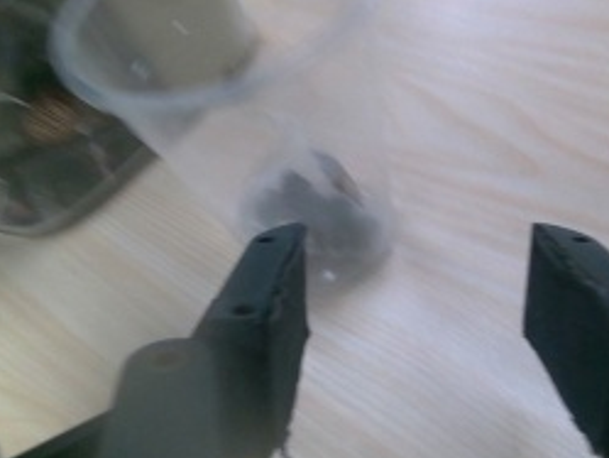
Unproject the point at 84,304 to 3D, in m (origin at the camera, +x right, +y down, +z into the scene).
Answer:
(-0.077, 0.027, 0.199)

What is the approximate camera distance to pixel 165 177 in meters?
0.225

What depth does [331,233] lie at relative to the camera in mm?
164

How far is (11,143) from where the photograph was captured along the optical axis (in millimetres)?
192

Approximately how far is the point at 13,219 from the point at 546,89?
0.208m

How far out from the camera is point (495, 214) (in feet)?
0.564

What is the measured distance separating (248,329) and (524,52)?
0.191 metres

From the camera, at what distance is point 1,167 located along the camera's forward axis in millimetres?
195

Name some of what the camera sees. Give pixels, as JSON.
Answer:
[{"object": "clear cup", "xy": [319, 170]}]

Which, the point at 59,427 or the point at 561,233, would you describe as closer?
the point at 561,233

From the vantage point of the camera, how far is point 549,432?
0.431 ft

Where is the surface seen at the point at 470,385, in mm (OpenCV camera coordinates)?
(47, 44, 144)

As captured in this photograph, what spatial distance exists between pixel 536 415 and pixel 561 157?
0.090 m

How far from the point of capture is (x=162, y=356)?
6.8cm

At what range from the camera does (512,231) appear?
0.546 feet

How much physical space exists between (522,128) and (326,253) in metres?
0.088

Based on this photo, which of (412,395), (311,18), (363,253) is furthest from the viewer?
(311,18)

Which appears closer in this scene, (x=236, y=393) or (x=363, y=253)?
(x=236, y=393)
